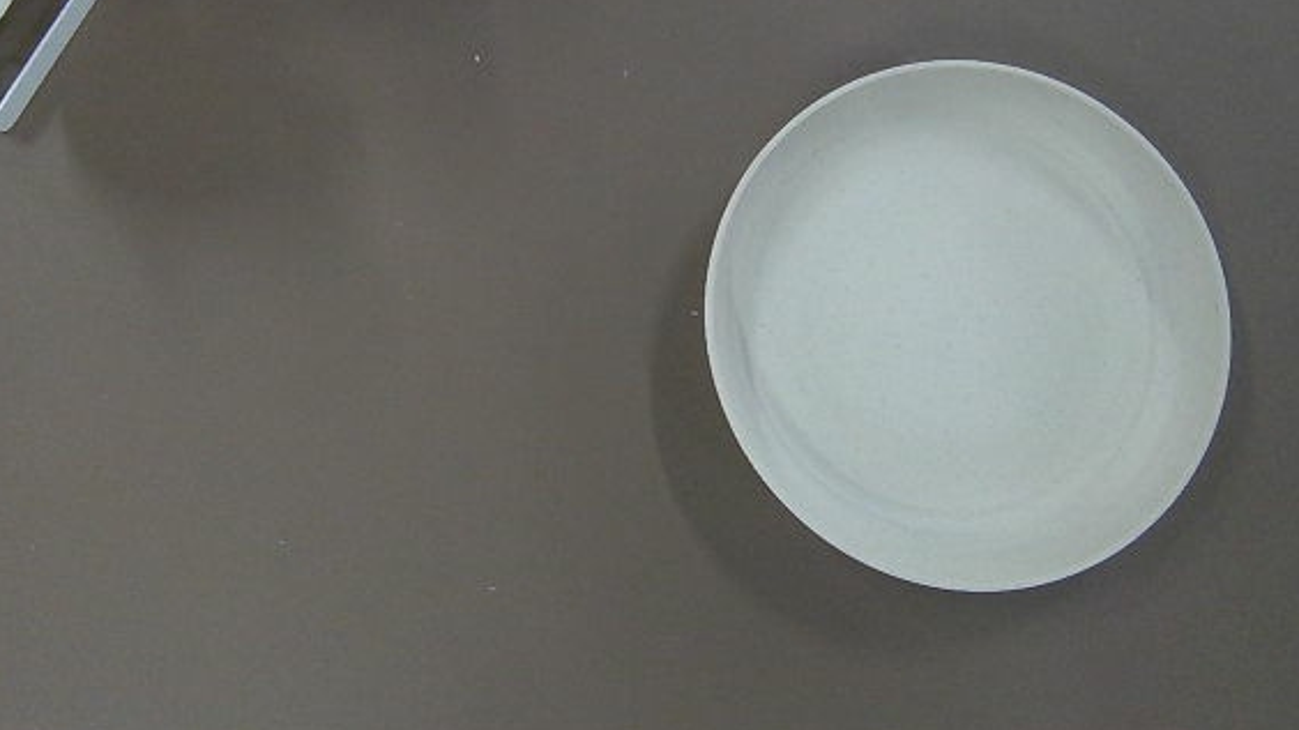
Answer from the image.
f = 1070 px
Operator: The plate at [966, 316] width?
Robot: Approx. 19.9 centimetres
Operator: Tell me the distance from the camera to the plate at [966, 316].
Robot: Approx. 42.2 centimetres
